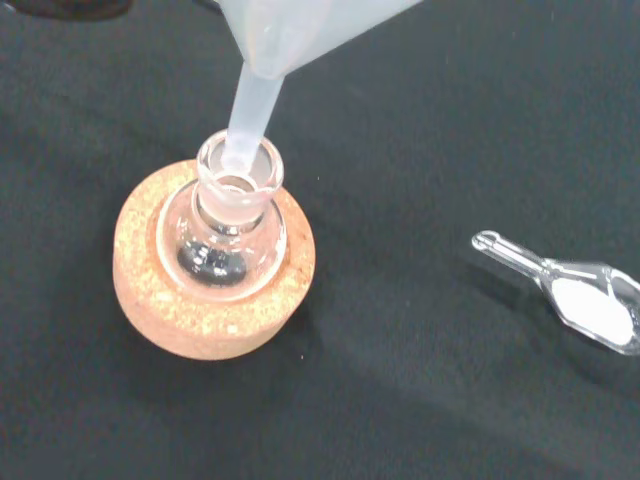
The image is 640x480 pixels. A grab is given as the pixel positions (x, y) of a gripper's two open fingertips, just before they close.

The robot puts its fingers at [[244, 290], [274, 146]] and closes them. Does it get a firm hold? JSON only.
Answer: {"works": true}

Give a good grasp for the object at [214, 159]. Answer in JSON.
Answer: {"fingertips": [[100, 216], [346, 186]]}

